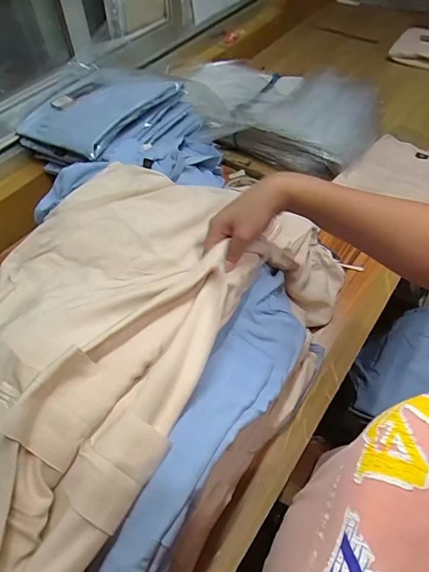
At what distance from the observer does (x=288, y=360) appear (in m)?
0.485

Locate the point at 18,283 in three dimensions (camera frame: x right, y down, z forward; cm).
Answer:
(-22.2, -0.3, 44.8)

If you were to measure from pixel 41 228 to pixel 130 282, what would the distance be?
14.5 cm

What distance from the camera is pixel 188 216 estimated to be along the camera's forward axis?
1.663ft

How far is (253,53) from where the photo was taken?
1.199 metres

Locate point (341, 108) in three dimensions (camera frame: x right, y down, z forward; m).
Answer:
(0.262, -0.366, 0.815)

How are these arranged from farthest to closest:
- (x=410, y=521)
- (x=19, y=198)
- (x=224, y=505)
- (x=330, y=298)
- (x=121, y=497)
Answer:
(x=19, y=198)
(x=330, y=298)
(x=224, y=505)
(x=121, y=497)
(x=410, y=521)

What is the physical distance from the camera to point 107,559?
12.93 inches

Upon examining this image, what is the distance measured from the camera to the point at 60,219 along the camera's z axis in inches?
19.35

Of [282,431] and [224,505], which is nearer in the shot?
[224,505]

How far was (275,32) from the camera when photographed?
112.1cm

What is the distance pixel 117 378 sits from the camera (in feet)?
1.162

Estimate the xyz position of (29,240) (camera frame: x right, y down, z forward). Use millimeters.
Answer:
(-228, -56, 488)

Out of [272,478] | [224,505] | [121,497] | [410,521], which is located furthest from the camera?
[272,478]

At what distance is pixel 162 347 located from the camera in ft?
1.281

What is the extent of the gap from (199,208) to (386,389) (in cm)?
78.5

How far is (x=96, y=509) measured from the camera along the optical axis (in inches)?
12.11

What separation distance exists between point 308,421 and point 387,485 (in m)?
0.347

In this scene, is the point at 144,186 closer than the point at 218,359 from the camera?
No

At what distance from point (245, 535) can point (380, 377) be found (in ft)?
2.313

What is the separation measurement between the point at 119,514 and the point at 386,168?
2.480ft

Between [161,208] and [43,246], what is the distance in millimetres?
150
